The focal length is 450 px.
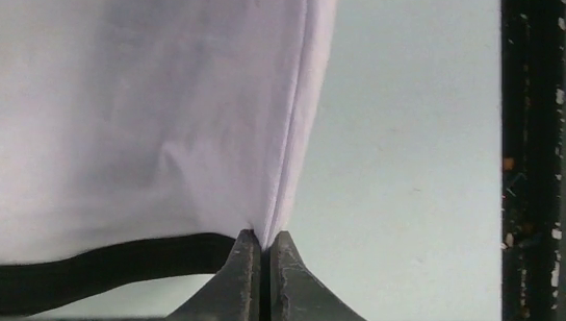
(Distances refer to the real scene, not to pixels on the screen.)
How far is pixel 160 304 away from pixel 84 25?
0.126 metres

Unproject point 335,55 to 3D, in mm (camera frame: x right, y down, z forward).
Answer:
(24, -48, 208)

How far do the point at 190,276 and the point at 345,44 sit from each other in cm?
12.9

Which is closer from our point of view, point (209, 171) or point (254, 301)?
point (254, 301)

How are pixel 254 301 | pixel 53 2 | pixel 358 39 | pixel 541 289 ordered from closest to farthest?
pixel 254 301 < pixel 53 2 < pixel 358 39 < pixel 541 289

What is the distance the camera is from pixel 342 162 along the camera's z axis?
0.710ft

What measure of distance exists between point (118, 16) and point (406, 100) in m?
0.135

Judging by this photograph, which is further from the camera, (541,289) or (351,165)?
(541,289)

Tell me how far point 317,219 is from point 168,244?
0.236ft

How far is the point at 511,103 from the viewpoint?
239 millimetres

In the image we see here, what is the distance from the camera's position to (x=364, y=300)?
9.07 inches

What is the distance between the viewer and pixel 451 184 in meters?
0.233

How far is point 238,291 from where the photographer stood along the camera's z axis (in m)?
0.091

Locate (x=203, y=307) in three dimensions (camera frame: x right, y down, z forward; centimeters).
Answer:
(-1.5, 2.8, 8.3)

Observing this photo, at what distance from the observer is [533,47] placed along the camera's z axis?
0.238 meters

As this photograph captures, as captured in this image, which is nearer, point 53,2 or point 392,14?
point 53,2

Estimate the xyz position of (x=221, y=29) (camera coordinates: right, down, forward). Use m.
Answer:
(-0.025, -0.053, 0.186)

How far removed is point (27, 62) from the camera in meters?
0.178

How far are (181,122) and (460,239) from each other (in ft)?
0.516

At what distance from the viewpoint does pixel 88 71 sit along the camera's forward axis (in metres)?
0.184

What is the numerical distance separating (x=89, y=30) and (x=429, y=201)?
0.177 meters

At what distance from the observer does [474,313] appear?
0.249 meters

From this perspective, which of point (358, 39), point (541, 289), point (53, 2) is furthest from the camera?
point (541, 289)
